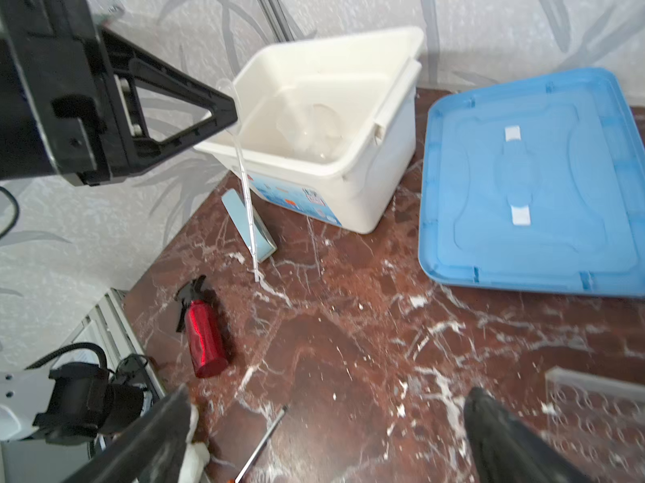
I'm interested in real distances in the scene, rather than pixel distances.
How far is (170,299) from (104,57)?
1.683ft

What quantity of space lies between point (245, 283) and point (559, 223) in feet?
1.538

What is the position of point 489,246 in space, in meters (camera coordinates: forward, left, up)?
(0.351, -0.217, -0.006)

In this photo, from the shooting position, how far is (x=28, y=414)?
0.307 m

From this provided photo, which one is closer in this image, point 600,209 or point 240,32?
point 600,209

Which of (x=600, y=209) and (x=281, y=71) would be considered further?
(x=281, y=71)

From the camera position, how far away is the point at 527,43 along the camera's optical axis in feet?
1.399

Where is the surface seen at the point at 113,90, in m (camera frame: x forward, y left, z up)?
(0.134, 0.102, 0.069)

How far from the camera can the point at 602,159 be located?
346 millimetres

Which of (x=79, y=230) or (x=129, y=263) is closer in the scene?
(x=79, y=230)

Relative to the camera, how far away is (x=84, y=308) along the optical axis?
63.3 centimetres

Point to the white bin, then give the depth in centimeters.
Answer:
(364, 188), 35.4 centimeters

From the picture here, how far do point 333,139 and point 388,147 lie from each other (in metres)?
0.233

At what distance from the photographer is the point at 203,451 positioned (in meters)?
0.367

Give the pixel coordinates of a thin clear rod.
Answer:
(245, 188)

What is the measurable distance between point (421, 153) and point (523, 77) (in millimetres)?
206

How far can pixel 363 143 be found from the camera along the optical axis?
0.291 metres

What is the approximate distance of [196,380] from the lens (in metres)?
0.440

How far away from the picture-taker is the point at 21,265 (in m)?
0.530
